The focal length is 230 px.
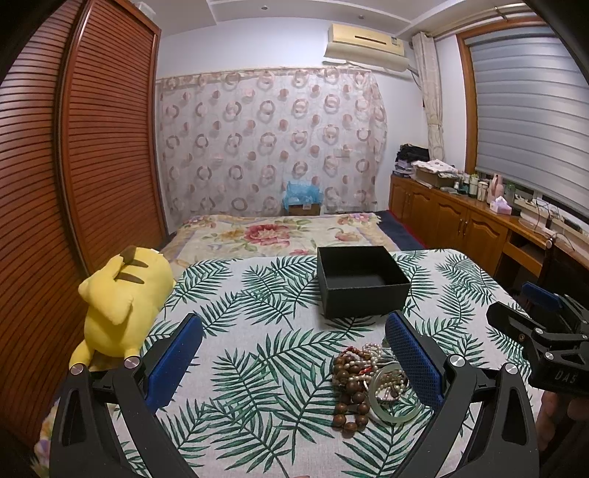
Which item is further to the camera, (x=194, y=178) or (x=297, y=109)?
(x=194, y=178)

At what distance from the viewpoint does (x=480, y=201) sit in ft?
4.280

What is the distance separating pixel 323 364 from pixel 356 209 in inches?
87.23

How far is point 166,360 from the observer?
0.232 feet

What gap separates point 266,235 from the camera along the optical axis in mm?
1315

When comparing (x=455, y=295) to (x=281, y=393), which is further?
(x=455, y=295)

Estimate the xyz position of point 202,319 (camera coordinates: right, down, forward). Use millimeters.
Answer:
(-142, 107, 320)

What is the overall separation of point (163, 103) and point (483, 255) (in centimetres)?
297.0

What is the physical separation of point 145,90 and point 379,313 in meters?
1.473

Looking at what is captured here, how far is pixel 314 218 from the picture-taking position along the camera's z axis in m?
1.514

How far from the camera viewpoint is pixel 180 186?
2029 mm

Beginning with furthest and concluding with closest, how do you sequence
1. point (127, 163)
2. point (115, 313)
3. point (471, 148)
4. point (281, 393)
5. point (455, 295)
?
1. point (471, 148)
2. point (127, 163)
3. point (115, 313)
4. point (455, 295)
5. point (281, 393)

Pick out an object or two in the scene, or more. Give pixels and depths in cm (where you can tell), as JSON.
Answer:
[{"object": "open black box", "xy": [361, 281]}, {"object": "table", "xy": [258, 331], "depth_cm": 30.3}, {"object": "pale green bangle", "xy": [390, 399]}, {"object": "yellow plush toy", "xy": [122, 302], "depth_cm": 42.7}, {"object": "floral cover", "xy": [280, 232], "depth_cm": 134.6}, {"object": "slatted wooden wardrobe", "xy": [92, 147]}]

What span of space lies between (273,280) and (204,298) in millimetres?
131

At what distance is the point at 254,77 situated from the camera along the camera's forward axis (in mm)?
1666

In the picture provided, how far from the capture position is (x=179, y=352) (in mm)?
83

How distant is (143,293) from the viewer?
1.744ft

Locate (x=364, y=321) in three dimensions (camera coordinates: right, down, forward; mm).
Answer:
(105, 105, 314)
